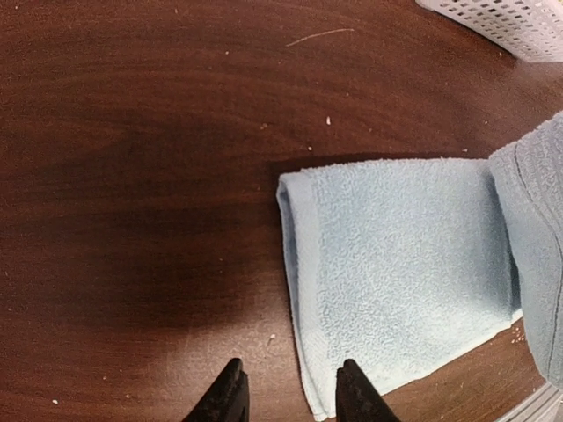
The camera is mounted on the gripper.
| end effector line-up move for the basket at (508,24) | Right 19.2 centimeters, then up 17.3 centimeters |
| forward distance from the jaw tips along the gripper's pointing direction to the towel at (403,276) | 7.8 centimeters |
| TCP to the basket along tool axis | 16.6 centimeters |
| the towel at (403,276) left or right of hand | Right |
